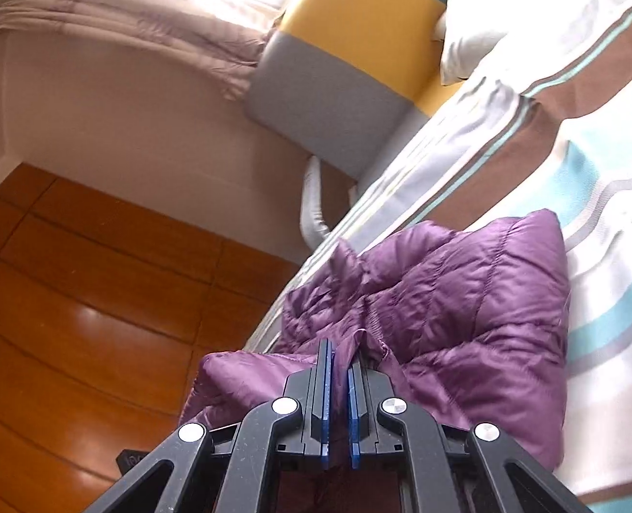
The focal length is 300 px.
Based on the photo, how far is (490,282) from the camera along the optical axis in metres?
0.137

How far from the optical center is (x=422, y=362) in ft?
0.522

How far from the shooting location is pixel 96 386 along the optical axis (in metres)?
0.967

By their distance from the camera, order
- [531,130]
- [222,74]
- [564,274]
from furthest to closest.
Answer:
[222,74] → [531,130] → [564,274]

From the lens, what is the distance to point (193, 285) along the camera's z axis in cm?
153.4

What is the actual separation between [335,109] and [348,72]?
0.467 ft

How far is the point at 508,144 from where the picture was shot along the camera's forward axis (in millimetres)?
202

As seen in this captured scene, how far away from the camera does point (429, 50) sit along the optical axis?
2.415ft

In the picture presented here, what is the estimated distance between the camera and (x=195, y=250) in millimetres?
1672

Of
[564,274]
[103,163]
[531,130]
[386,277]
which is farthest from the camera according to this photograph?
[103,163]

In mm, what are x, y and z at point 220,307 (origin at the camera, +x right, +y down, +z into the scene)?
(-517, 268, 1533)

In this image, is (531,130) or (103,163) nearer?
(531,130)

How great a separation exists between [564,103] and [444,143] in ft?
0.508

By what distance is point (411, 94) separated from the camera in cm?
84.6

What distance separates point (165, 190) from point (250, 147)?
0.603m

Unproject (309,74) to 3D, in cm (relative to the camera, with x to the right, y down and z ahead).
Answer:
(-3.2, -62.0, 88.3)

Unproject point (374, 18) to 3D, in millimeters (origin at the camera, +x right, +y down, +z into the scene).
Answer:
(164, -762, 712)

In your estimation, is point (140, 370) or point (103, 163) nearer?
point (140, 370)

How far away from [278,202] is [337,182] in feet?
1.616

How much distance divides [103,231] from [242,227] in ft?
2.856

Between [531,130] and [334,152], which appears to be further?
[334,152]

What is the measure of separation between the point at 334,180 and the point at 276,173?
1.326 ft

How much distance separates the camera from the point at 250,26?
0.879 metres
